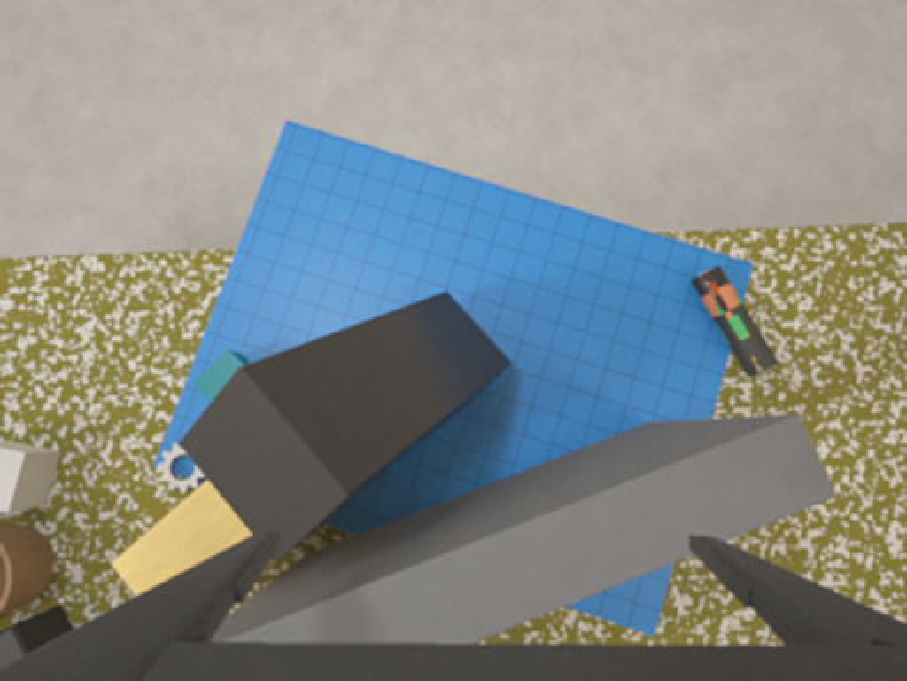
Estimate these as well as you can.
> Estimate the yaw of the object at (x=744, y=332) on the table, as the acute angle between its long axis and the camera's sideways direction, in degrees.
62 degrees
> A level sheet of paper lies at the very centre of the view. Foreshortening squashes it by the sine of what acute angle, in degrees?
82 degrees
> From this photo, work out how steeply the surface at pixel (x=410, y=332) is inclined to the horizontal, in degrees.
59 degrees
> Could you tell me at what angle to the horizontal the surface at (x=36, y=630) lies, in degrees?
90 degrees
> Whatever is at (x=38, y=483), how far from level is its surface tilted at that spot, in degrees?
90 degrees
